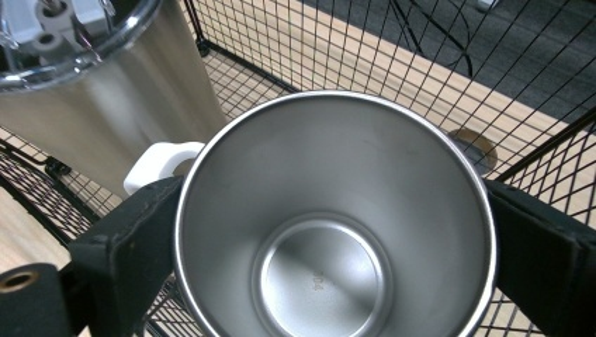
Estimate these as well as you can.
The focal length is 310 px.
Tell me the distance from the viewpoint to the tumbler seen at [106, 84]. Reply in plain English.
Answer: Somewhere near 10.1 cm.
Tell me the distance from the viewpoint to the surface at [20, 228]. Reply in plain English.
Answer: Somewhere near 24.9 cm.
Tell me the distance from the viewpoint to the surface at [27, 96]. Reply in plain English.
Answer: Somewhere near 9.2 cm.
